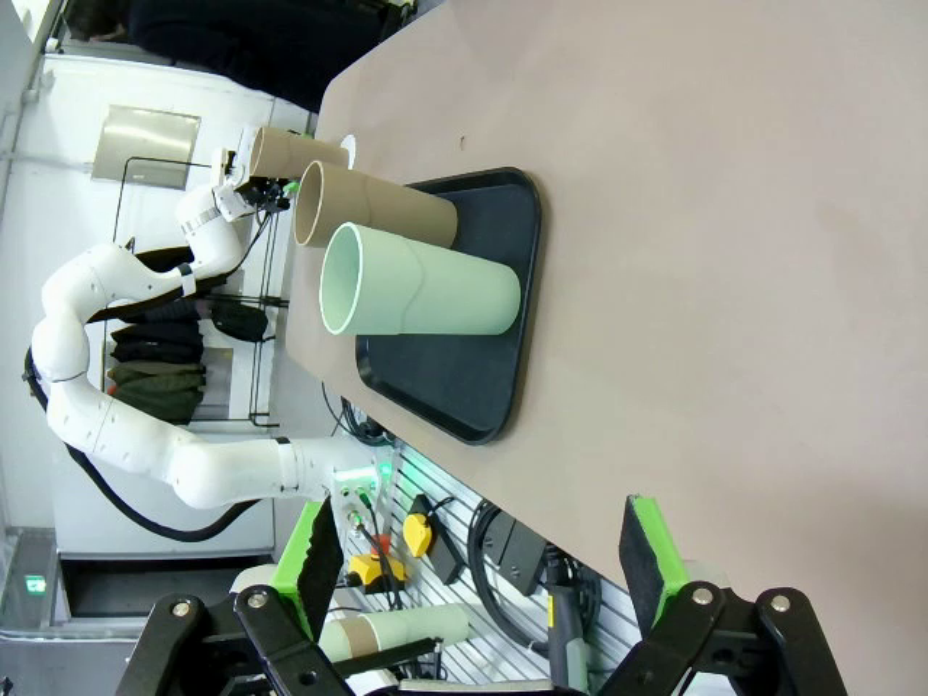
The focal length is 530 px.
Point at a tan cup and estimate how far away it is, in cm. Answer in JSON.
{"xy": [337, 195], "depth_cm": 45.9}
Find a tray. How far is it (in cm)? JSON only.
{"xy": [456, 380], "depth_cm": 54.5}
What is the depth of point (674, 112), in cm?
33.0
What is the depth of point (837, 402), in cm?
24.0
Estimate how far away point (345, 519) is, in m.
0.963
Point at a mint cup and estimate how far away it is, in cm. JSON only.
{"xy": [387, 283], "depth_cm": 37.7}
